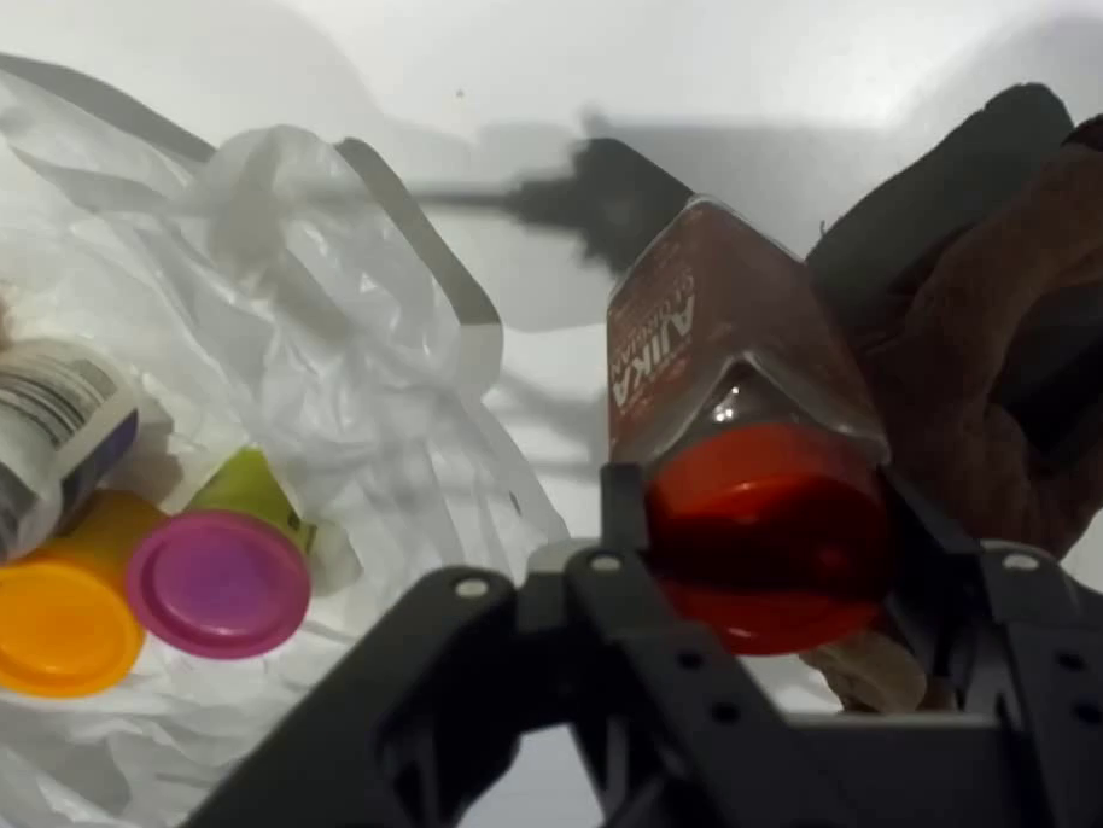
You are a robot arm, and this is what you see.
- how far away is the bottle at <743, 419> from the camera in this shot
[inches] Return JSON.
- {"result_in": 6.4}
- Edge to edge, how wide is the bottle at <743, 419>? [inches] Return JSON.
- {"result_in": 1.9}
